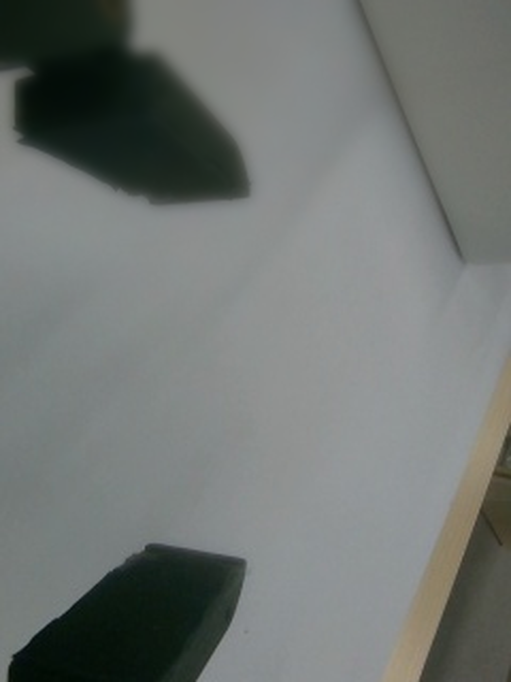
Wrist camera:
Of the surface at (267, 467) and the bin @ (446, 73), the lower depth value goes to the surface at (267, 467).
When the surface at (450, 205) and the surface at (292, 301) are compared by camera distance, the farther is the surface at (450, 205).
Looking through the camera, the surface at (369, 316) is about 12 inches away.
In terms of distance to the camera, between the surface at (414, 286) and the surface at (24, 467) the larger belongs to the surface at (414, 286).
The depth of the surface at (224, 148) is 3 inches.
